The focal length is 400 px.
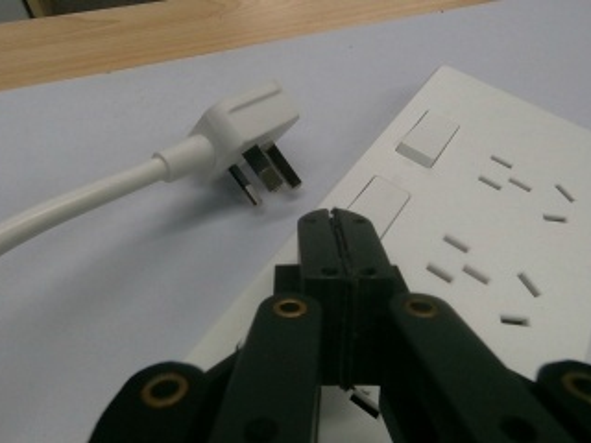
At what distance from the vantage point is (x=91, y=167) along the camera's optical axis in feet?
0.527

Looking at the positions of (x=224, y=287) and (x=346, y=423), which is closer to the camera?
(x=346, y=423)

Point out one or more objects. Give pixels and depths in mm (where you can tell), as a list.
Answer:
- strip [488,213]: 132 mm
- white plug [253,130]: 132 mm
- thick white cable [37,226]

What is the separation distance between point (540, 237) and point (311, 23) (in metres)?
0.212

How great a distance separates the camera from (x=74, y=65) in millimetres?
227

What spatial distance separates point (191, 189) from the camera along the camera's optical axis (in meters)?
0.159

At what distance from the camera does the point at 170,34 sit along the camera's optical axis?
25.2 cm

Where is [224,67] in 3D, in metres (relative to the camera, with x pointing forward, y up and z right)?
(0.203, 0.078, -0.036)

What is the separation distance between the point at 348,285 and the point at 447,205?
71 millimetres

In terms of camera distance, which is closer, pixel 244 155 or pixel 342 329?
pixel 342 329

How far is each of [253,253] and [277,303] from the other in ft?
0.245

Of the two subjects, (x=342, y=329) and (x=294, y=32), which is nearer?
(x=342, y=329)

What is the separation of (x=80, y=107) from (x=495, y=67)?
0.216 meters

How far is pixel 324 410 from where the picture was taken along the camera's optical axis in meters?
0.083

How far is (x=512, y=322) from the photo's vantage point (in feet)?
0.370

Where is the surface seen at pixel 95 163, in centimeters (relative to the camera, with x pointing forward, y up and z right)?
(16.2, 2.4, -8.2)

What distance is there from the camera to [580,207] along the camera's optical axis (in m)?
0.138

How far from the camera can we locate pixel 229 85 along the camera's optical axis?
0.639 feet
